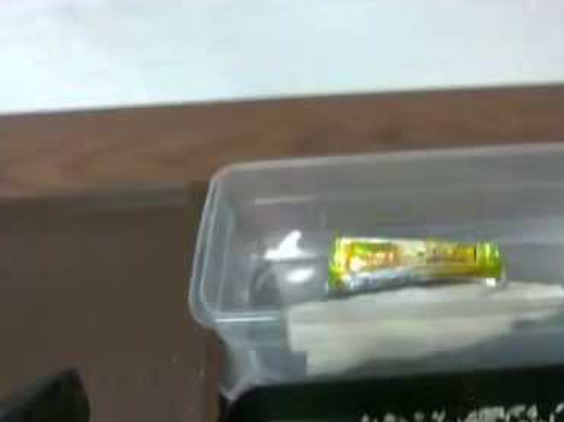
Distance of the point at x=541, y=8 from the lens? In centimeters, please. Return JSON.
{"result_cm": 49.0}
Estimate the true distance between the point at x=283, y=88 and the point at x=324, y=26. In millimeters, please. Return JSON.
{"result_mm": 88}
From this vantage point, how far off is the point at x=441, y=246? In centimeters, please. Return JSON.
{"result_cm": 37.5}
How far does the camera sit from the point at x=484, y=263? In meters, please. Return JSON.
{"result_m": 0.365}
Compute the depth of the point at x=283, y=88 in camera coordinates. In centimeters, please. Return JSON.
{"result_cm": 57.6}
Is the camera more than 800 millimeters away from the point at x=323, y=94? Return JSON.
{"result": false}
